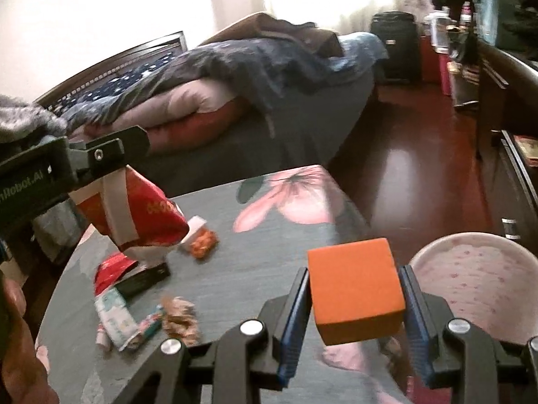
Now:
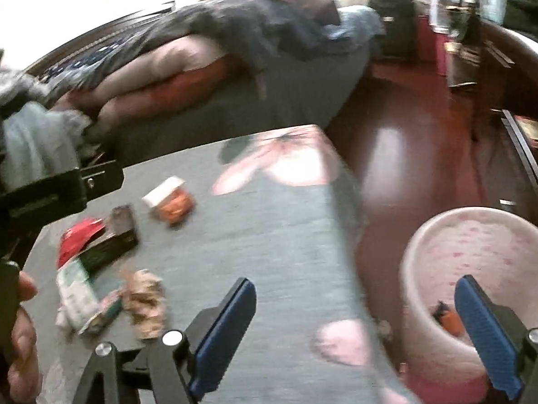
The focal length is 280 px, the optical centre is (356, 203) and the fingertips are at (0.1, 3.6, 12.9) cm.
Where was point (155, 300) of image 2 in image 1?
[190, 321]
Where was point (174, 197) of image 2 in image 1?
[199, 235]
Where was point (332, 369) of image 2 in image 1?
[333, 372]
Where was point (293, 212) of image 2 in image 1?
[304, 247]
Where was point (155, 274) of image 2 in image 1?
[188, 301]
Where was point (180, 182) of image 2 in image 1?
[203, 221]
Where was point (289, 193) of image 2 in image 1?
[299, 230]
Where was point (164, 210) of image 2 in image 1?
[191, 247]
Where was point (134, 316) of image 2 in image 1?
[172, 335]
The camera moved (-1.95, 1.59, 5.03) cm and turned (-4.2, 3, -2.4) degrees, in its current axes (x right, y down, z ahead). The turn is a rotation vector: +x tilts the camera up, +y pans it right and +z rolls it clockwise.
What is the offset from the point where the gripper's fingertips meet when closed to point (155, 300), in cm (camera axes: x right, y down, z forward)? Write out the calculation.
Same point in image 1: (190, 321)
Lens distortion: too large to triangulate
Estimated depth ≈ 17.1 cm
Right of the camera ≈ -16.1 cm
Down from the camera ≈ 7.7 cm
From the fingertips = (right, down, depth) − fingertips = (-16.1, 7.7, 17.1) − (0.1, 3.6, 12.9) = (-16.2, 4.1, 4.2) cm
Between the fingers? no
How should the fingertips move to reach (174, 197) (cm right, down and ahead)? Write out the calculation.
Same point in image 1: (199, 235)
Lens distortion: too large to triangulate
Estimated depth ≈ 26.4 cm
Right of the camera ≈ -20.3 cm
Down from the camera ≈ -0.7 cm
From the fingertips = (right, down, depth) − fingertips = (-20.3, -0.7, 26.4) − (0.1, 3.6, 12.9) = (-20.4, -4.3, 13.5) cm
Between the fingers? no
